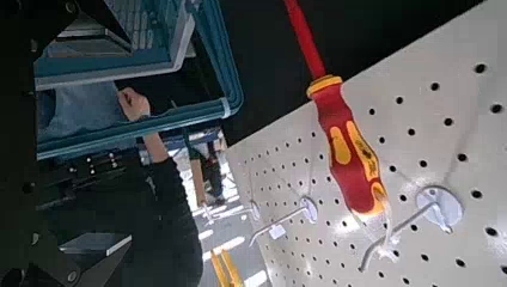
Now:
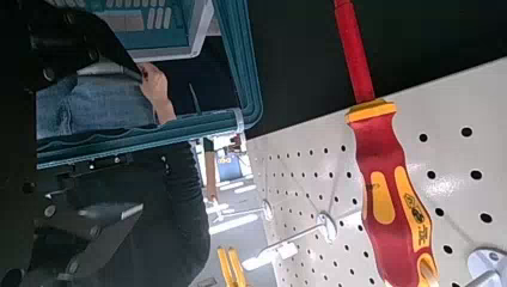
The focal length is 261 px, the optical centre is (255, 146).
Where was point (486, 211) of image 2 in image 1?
[422, 158]
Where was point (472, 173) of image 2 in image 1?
[409, 131]
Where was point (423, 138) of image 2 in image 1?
[372, 111]
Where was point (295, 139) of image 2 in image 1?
[272, 136]
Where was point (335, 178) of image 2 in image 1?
[310, 163]
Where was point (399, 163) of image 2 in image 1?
[349, 118]
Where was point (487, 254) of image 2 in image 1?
[428, 191]
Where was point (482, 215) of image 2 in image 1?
[420, 162]
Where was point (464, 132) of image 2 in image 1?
[397, 100]
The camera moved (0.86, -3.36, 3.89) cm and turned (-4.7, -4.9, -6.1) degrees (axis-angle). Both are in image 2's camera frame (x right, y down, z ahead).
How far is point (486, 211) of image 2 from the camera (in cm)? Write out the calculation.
Same point in image 1: (422, 158)
Lens distortion: small
Without the rotation = (422, 158) rotated by (4.7, 4.9, 6.1) degrees = (453, 157)
Shift in y = 157 - 211 = -54 px
Pixels from centre = 157 - 146 = 11 px
Depth = (focal length × move down - pixels from centre × move ahead) / shift = (261 × (-3.36) - 11 × 3.89) / (-54) = (-876.96 - 42.79) / (-54) = -919.75 / (-54) = 17.0 cm
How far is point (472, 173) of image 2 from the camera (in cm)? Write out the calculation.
Same point in image 1: (409, 131)
Lens distortion: small
Without the rotation = (409, 131) rotated by (4.7, 4.9, 6.1) degrees = (444, 127)
Shift in y = 127 - 173 = -46 px
Pixels from centre = 127 - 146 = -19 px
Depth = (focal length × move down - pixels from centre × move ahead) / shift = (261 × (-3.36) - (-19) × 3.89) / (-46) = (-876.96 - (-73.91)) / (-46) = -803.05 / (-46) = 17.5 cm
